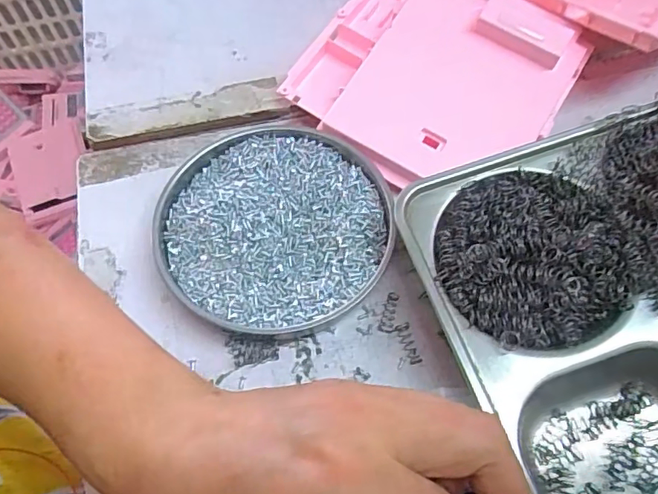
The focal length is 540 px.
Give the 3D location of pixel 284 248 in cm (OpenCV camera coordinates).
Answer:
(-2.6, 0.1, 31.3)

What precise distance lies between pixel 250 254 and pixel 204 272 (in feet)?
0.089

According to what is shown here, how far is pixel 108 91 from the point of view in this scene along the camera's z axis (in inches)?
14.95

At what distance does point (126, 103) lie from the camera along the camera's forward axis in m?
0.373

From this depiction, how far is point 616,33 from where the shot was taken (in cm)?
33.1

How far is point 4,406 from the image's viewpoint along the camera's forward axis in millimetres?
346

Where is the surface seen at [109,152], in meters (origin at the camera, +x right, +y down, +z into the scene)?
(-0.148, -0.064, 0.362)

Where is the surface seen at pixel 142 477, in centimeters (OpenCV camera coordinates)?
(-6.3, 7.8, 18.2)

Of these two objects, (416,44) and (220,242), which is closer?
(220,242)

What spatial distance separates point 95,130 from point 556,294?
301 millimetres

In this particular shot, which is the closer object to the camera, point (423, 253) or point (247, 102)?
point (423, 253)

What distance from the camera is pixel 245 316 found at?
0.290 m

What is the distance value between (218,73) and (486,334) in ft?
0.855

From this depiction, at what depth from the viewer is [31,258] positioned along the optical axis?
24.3cm

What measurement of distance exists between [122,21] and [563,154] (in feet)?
1.107

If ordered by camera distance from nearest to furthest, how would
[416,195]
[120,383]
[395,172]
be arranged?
1. [120,383]
2. [416,195]
3. [395,172]

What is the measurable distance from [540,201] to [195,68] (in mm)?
258

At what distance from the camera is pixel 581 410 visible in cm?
26.6

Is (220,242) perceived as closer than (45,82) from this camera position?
Yes

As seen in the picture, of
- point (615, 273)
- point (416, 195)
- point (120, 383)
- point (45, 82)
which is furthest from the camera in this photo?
point (45, 82)

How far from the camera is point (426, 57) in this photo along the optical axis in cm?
36.8

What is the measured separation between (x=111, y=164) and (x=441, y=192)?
219 millimetres

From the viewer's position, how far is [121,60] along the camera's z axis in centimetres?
39.8
